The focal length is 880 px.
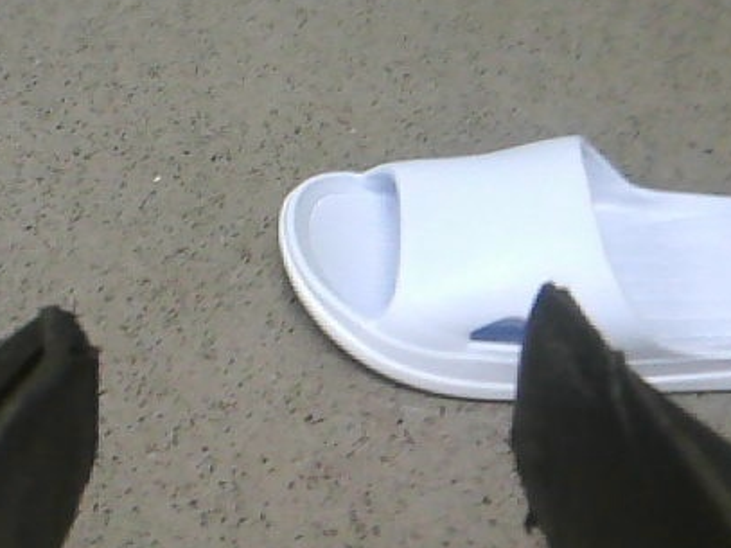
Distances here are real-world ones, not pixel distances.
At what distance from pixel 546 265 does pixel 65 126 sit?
243mm

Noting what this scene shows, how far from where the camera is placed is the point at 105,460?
316mm

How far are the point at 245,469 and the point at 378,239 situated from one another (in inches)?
4.16

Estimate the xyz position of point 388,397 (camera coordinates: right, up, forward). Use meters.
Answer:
(0.009, -0.046, 0.341)

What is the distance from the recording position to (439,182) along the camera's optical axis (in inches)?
13.81

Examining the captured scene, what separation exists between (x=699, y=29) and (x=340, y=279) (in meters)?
0.29

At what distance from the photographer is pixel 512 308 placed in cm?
32.3

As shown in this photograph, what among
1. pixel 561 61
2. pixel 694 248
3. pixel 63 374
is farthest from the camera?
pixel 561 61

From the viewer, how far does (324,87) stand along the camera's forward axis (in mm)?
451

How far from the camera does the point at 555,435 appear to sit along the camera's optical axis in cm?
10.9

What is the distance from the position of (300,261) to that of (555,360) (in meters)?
0.24

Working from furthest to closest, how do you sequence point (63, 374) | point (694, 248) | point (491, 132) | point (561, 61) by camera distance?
1. point (561, 61)
2. point (491, 132)
3. point (694, 248)
4. point (63, 374)

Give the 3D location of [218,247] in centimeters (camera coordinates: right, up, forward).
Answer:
(-6.4, 1.2, 38.0)

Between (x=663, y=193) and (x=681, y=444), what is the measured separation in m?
0.32

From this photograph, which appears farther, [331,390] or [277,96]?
[277,96]

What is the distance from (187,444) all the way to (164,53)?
23.0cm

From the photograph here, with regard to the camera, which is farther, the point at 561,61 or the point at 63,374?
the point at 561,61

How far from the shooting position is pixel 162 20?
47.8 centimetres

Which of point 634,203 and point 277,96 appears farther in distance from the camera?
point 277,96

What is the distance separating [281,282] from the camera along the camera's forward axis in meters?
0.37

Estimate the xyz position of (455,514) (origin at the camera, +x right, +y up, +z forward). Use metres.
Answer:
(0.030, -0.081, 0.314)

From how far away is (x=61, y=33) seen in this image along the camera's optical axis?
0.47 m

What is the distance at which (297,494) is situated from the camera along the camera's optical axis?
314 mm
